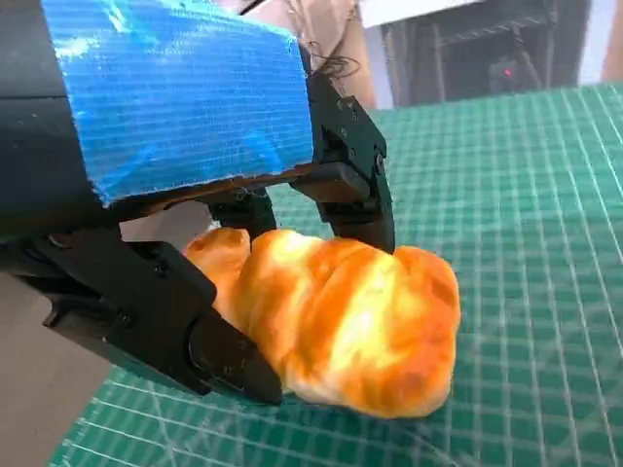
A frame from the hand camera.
**Need depth of the spot at pixel x=384, y=426 from the camera. Answer in a sentence.**
The picture puts the spot at pixel x=384, y=426 at a depth of 5.5 inches.

**What's the depth to the spot at pixel x=482, y=194? Answer in a sentence.**
Along the camera's viewing axis, the spot at pixel x=482, y=194 is 8.6 inches out.

**The spot at pixel x=425, y=448 and the spot at pixel x=568, y=170: how much farther off is the second one? Answer in a sentence.**
Relative to the spot at pixel x=425, y=448, the spot at pixel x=568, y=170 is further back by 3.2 inches.

**I'm trying to figure out if the spot at pixel x=527, y=175 or the spot at pixel x=523, y=294 is closer to the camera. Which? Answer in a sentence.**
The nearer to the camera, of the spot at pixel x=527, y=175 and the spot at pixel x=523, y=294, is the spot at pixel x=523, y=294.

